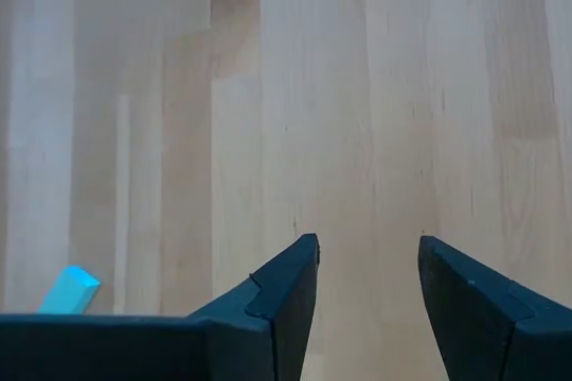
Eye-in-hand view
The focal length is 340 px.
Relative to my fingertips, how far to the side is the teal block? No need to be exact.
Answer: Left 10 in
remaining TCP advance to the teal block? No need to be exact.
Answer: 6 in
